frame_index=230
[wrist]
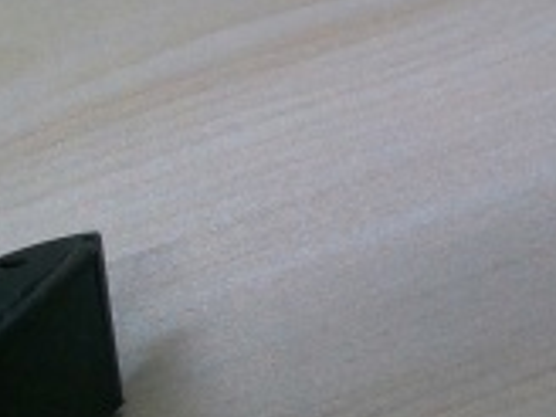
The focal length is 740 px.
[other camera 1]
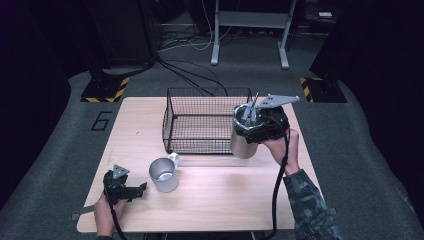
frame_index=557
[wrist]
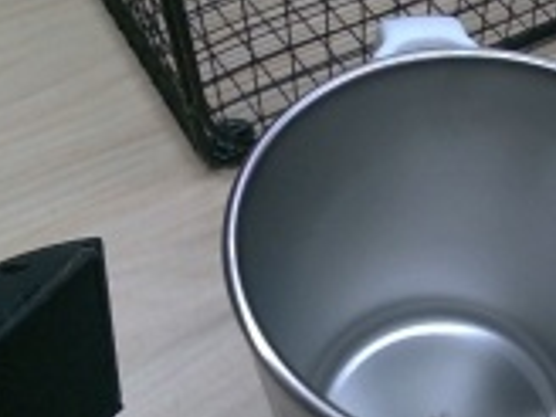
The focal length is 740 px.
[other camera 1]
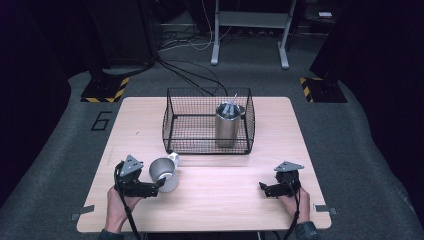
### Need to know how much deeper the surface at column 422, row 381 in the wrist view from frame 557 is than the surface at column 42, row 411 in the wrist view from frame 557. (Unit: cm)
11.3 cm.

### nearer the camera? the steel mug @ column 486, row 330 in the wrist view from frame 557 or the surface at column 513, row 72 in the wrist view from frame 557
The surface at column 513, row 72 in the wrist view from frame 557.

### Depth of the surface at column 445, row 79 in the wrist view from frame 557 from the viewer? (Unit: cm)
14.4 cm.

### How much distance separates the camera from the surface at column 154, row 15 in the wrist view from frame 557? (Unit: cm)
24.7 cm.

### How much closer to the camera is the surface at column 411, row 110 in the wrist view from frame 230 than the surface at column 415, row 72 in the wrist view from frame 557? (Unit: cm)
2.4 cm.

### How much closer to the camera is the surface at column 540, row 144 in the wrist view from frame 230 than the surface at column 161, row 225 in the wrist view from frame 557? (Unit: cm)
14.0 cm.

